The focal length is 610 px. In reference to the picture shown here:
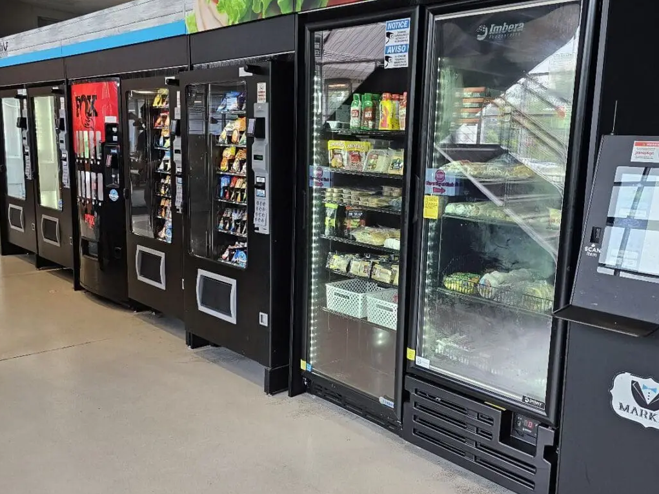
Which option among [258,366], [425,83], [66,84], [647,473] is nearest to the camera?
[647,473]

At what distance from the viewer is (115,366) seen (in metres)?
4.17

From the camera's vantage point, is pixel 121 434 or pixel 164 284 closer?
pixel 121 434

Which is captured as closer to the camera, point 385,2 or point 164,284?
point 385,2

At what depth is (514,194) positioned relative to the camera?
9.18ft

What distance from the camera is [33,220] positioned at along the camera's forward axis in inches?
278

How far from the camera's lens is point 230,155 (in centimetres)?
414

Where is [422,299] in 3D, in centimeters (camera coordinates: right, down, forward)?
(45, 26, 292)

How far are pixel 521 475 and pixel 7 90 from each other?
708 cm

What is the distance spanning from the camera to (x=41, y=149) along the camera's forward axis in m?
6.94

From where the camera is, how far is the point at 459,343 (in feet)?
10.1

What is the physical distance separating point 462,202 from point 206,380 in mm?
2071

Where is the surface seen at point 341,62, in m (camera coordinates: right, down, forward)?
(0.07, -1.03, 3.45)

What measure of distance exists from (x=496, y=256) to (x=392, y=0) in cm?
134

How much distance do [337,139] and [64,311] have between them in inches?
126

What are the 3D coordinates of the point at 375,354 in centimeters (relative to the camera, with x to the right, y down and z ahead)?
(27, 64, 359)

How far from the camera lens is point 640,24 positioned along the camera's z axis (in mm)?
2277

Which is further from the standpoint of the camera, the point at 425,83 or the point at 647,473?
the point at 425,83

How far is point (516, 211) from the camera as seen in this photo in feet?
8.98

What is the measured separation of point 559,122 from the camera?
2.60 meters

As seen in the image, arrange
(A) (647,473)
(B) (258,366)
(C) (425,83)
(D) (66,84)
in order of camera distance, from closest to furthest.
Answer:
1. (A) (647,473)
2. (C) (425,83)
3. (B) (258,366)
4. (D) (66,84)

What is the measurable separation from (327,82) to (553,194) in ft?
4.84

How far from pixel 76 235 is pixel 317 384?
11.6 feet
